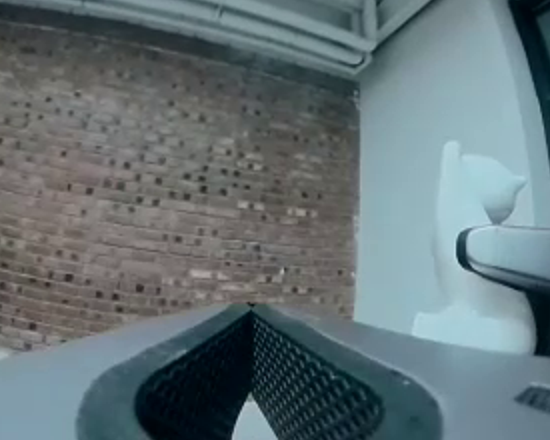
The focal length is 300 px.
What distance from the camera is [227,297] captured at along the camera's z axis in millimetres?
1666

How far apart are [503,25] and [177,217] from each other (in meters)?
1.918

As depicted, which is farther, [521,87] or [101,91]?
[101,91]

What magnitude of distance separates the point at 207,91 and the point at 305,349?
1.805m

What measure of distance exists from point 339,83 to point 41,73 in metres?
1.974

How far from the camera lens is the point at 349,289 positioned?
1.960 meters

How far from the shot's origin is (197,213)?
1.617m

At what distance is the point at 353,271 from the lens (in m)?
1.976

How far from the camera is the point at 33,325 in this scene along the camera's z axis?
1269 mm

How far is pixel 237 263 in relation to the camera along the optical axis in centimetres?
169.3

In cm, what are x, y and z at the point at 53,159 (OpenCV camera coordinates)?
(-116.4, -27.7, 131.8)

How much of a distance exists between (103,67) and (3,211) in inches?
38.55

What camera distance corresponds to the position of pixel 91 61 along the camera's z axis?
54.51 inches

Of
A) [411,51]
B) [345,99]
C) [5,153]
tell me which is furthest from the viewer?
[345,99]

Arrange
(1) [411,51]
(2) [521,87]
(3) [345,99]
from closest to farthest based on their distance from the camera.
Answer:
(2) [521,87] → (1) [411,51] → (3) [345,99]

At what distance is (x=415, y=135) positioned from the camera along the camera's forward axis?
1.575m

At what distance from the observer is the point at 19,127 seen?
48.67 inches

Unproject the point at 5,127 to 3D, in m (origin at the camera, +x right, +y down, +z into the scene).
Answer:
(-1.455, -0.435, 1.203)

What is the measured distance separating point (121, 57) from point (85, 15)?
407 millimetres

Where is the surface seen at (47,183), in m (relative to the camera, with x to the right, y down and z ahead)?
(-1.176, -0.145, 1.307)

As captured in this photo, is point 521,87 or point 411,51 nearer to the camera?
point 521,87

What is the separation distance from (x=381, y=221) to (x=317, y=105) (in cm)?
87.0

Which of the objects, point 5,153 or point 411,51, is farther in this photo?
point 411,51
